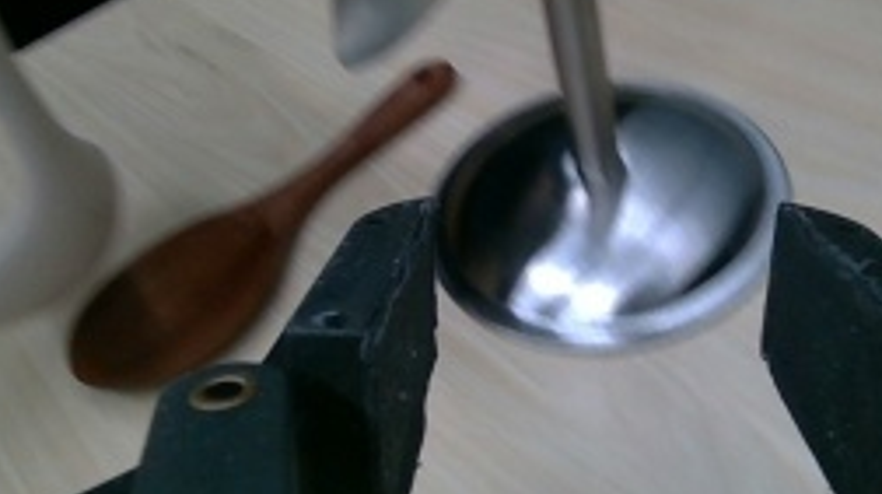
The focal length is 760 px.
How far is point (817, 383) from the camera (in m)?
0.082
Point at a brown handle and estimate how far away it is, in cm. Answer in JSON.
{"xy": [428, 85], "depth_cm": 37.4}
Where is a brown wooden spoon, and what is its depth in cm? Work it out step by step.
Location: (180, 303)
Edges: (85, 381), (454, 85)
Size in the image = √((454 - 85)² + (381 - 85)²) = 473 px
Physical size ≈ 20.5 cm
Depth = focal length · physical size / size in the image = 760 · 20.5 / 473 = 32.9 cm
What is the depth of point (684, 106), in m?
0.335
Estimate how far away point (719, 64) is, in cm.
36.1
